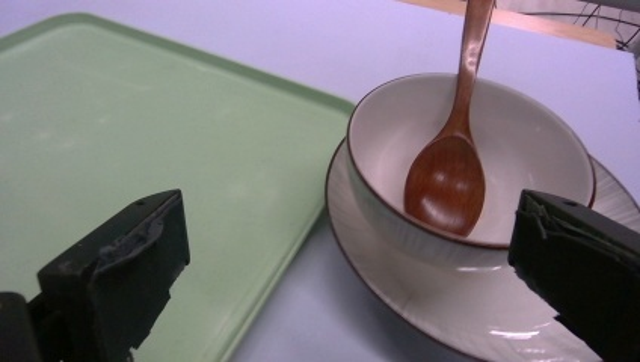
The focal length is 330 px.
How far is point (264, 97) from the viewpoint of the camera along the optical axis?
290 millimetres

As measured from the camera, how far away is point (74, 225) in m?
0.207

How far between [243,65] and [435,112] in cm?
18.6

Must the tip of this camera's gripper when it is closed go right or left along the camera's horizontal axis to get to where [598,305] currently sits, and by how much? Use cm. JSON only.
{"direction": "right", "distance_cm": 4.7}

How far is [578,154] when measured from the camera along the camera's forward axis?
160 mm

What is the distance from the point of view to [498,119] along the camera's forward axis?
19.1 cm

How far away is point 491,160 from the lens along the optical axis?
197 mm

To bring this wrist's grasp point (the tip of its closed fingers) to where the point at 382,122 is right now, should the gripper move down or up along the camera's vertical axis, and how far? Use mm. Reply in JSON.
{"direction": "up", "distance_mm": 41}

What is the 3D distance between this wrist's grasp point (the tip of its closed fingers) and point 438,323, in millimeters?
92

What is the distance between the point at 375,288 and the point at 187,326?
3.94 inches

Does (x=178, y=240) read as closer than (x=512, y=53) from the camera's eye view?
Yes

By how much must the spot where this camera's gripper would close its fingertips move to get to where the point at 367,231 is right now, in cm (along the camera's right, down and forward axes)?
(2.1, 2.5, 8.8)

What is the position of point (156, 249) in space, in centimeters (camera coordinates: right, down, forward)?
(-3.6, 1.5, 7.3)

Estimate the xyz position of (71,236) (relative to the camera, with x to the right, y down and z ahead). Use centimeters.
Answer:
(-15.4, 3.5, 20.2)

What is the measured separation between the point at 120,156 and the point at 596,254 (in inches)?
10.79

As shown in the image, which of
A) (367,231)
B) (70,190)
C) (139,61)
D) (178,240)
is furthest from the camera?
(139,61)

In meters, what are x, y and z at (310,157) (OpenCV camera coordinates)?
(-0.007, -0.017, 0.246)

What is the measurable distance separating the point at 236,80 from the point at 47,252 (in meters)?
0.195

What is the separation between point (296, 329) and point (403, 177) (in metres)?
0.107

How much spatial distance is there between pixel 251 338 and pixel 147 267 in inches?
4.69

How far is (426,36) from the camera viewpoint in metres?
0.368

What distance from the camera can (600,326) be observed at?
0.066 m

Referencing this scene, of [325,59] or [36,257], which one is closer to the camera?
[36,257]

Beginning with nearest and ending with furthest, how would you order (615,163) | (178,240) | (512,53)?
(178,240) → (615,163) → (512,53)

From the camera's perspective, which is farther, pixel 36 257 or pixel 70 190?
pixel 70 190

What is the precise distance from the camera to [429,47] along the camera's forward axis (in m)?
0.354

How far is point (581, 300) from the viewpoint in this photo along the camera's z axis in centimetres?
6.9
